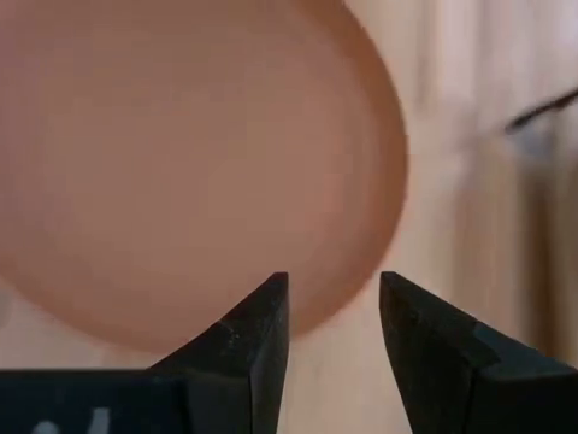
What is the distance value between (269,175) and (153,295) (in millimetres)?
89

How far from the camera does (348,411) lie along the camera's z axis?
216mm

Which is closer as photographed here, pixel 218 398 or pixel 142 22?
pixel 218 398

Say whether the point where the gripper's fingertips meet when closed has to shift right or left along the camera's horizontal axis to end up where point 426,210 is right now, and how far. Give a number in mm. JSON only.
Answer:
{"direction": "right", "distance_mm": 82}

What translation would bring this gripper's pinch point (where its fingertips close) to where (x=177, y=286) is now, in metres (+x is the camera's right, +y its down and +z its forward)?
(-0.068, 0.014, 0.082)

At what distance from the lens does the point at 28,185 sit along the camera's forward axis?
0.174m

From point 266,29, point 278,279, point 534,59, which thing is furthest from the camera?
point 534,59

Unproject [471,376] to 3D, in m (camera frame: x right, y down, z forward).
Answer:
(0.029, 0.025, 0.060)

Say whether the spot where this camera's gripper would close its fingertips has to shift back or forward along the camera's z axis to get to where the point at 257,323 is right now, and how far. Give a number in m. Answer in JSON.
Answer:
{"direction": "back", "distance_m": 0.036}

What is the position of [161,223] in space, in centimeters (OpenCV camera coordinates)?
(-6.2, 0.3, 19.3)

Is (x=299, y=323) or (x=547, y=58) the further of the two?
(x=547, y=58)

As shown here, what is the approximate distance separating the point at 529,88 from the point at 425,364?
366mm

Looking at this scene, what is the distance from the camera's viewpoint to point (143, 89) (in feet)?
0.665

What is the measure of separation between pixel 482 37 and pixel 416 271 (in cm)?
22.6

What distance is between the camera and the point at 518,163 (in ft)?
1.055

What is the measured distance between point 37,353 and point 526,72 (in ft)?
1.386

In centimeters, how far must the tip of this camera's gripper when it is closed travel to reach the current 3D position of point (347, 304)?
12.3

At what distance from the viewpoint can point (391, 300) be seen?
3.70 inches

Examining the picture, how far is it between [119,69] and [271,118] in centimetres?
8.3

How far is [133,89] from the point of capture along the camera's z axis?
200mm

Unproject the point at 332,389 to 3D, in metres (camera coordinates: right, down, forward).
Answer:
(0.025, 0.096, 0.215)

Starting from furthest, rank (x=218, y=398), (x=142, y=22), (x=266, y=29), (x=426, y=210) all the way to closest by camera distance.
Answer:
(x=426, y=210) → (x=266, y=29) → (x=142, y=22) → (x=218, y=398)

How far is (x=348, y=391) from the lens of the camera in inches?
8.59

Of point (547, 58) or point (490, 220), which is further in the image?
point (547, 58)

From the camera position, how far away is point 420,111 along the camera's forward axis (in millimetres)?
285

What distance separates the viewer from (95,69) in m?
0.194

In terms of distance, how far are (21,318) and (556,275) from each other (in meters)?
0.332
